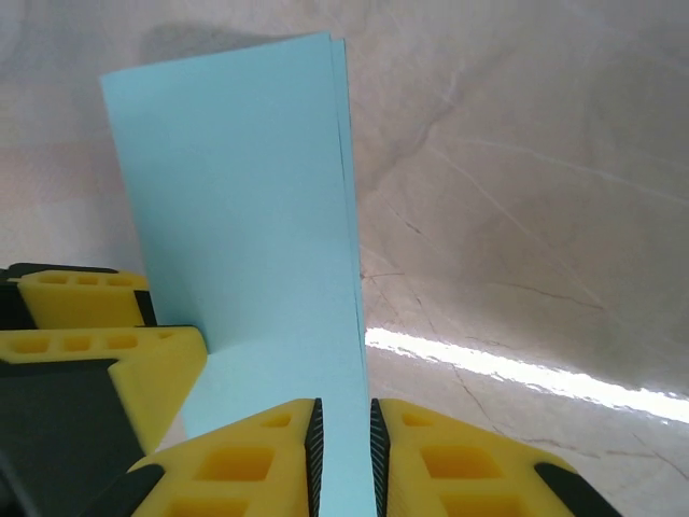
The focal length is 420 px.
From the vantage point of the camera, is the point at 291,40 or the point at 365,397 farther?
the point at 365,397

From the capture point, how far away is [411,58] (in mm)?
100

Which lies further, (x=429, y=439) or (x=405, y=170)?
(x=405, y=170)

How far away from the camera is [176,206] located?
0.15 meters

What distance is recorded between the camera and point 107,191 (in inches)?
7.82

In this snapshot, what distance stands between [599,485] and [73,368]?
14.0 cm

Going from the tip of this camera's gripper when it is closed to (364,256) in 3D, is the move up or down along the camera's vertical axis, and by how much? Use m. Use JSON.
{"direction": "up", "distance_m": 0.036}

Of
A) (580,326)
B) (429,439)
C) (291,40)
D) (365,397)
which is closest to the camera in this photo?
(429,439)

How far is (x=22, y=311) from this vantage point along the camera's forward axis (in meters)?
0.15

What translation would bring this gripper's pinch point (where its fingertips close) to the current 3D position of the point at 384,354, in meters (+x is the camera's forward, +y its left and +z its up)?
(0.038, -0.013, 0.006)

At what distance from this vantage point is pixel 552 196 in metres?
0.09

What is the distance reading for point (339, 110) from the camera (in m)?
0.12

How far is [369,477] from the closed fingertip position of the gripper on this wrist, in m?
0.07

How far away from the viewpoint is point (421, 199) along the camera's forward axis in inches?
4.29

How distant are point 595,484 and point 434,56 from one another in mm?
111

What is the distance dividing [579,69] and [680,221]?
0.115 feet

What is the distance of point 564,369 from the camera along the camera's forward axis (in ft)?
0.33

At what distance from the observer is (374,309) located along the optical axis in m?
0.13

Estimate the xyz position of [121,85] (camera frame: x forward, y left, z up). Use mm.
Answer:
(151, 79, 63)

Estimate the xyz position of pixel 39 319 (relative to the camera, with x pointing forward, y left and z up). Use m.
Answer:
(0.159, 0.114, -0.022)

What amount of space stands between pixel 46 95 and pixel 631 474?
0.27m

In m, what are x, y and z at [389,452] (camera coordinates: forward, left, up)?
(0.068, -0.008, -0.031)

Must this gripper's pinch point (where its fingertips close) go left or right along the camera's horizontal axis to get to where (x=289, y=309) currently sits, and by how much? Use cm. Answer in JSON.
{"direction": "left", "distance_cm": 1.8}

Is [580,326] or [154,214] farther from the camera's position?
[154,214]

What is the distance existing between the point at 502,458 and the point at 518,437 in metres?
0.06

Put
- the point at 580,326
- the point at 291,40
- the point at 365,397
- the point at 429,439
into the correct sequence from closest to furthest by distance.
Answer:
1. the point at 429,439
2. the point at 580,326
3. the point at 291,40
4. the point at 365,397

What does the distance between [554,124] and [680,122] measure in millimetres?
21
